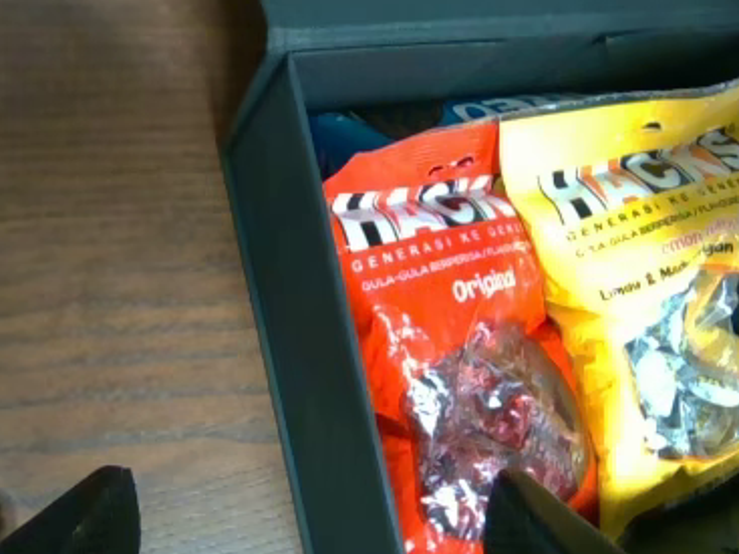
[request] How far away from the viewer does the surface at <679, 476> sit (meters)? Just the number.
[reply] 0.251
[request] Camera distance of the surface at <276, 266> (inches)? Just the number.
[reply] 8.6
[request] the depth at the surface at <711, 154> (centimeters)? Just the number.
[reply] 25.8
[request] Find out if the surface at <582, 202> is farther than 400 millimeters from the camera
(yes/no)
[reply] no
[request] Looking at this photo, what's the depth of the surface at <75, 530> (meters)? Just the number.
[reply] 0.070
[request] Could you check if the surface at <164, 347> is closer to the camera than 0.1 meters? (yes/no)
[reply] no
